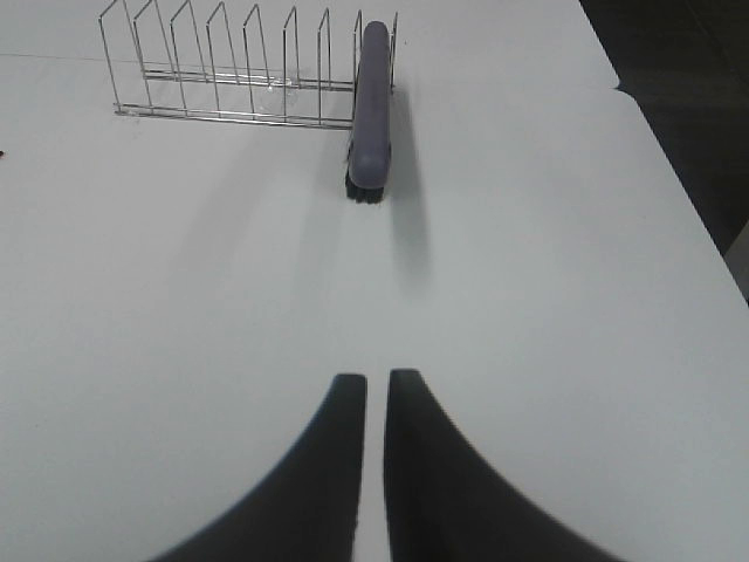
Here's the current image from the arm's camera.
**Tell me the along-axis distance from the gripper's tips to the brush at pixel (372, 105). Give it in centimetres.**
37.9cm

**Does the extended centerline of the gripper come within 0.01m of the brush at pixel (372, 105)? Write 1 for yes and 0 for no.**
0

